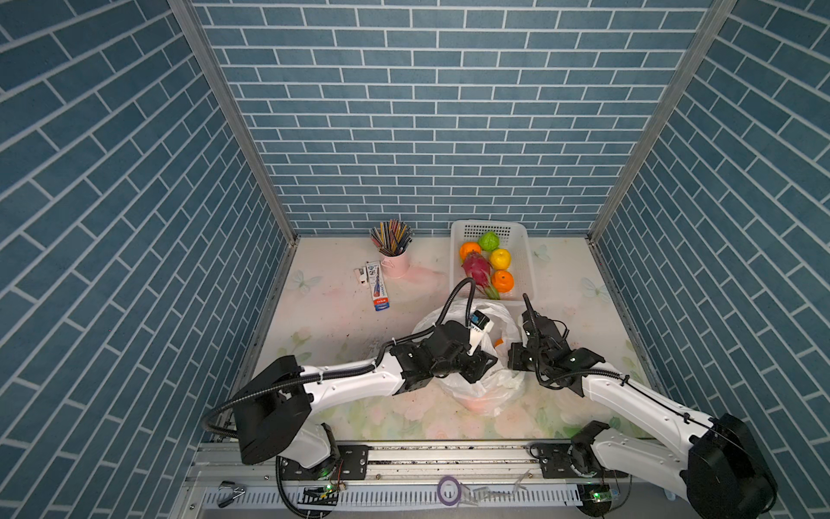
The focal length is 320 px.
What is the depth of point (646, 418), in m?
0.490
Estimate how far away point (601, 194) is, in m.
1.136
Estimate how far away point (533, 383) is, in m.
0.878
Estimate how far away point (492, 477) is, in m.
0.744
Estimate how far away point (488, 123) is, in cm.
93.0
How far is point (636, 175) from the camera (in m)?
1.033
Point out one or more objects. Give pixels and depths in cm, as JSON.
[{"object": "yellow lemon", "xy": [500, 257], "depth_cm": 108.0}, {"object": "white plastic basket", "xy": [513, 236], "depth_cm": 116.1}, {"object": "aluminium base rail", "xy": [488, 482], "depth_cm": 73.1}, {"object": "colored pencils bundle", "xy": [391, 237], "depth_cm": 105.5}, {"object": "toothpaste box", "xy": [377, 282], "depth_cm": 107.9}, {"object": "small white eraser box", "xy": [361, 277], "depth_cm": 108.2}]
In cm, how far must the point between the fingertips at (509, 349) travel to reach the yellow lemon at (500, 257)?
33.1
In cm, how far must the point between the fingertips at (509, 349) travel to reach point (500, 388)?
11.2
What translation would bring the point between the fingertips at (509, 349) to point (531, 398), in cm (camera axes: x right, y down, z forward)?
5.5, 12.7, -1.3
